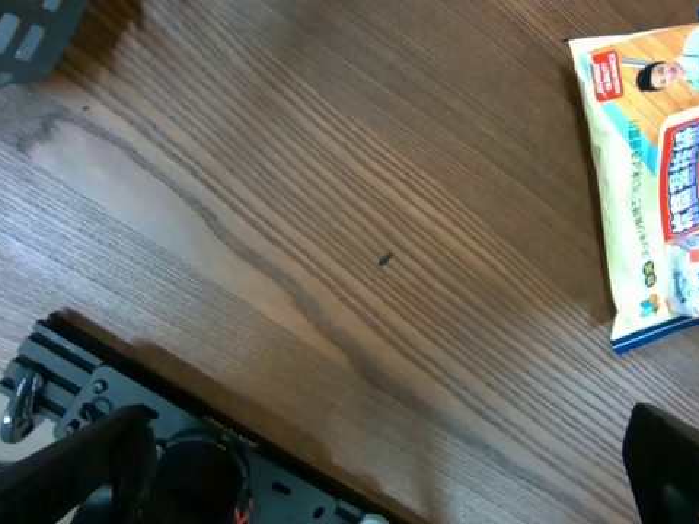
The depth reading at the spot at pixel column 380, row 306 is fourteen inches.
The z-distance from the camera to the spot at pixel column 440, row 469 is fifteen inches.
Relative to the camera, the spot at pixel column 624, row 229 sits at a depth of twelve inches.
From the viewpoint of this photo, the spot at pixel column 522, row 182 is thirteen inches away.
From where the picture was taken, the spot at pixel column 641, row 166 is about eleven inches away.
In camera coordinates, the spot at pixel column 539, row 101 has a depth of thirteen inches.
